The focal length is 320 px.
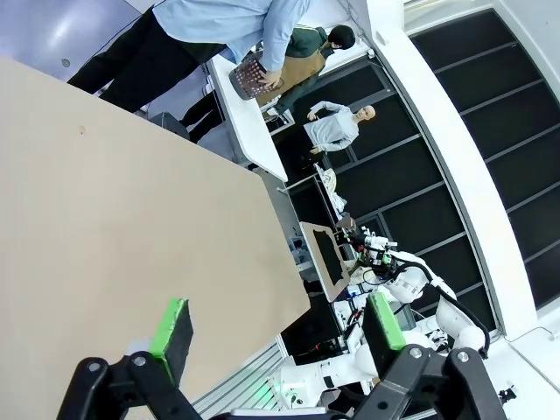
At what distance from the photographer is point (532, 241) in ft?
12.06

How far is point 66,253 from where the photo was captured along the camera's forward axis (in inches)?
14.47

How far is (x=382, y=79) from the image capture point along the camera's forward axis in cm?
487.3

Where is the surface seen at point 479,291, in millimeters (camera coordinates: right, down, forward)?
(3152, 1210, 4210)

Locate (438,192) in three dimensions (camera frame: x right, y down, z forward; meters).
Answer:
(2.540, -0.350, 4.632)

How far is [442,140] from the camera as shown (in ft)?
14.36

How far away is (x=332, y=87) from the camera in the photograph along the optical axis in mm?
5200

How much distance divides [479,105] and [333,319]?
4.23 metres

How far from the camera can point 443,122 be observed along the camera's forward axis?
4376 mm

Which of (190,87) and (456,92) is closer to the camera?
(190,87)

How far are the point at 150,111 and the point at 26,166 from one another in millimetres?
2129

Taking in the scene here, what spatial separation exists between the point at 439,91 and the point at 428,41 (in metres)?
0.98

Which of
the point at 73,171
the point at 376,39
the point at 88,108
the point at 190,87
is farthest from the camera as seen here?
the point at 376,39

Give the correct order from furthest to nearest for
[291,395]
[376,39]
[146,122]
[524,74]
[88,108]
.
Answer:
[376,39]
[524,74]
[291,395]
[146,122]
[88,108]

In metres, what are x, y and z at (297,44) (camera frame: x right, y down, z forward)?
(0.124, -1.206, 2.025)

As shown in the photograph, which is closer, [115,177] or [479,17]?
[115,177]

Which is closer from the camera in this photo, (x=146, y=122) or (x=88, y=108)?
(x=88, y=108)

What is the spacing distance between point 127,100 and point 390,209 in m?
4.52

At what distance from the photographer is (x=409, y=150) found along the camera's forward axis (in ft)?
15.96

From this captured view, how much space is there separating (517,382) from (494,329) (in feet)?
5.03

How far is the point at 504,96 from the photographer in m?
3.92

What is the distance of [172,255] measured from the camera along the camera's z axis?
59.7cm

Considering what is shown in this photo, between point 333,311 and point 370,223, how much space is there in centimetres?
319.2
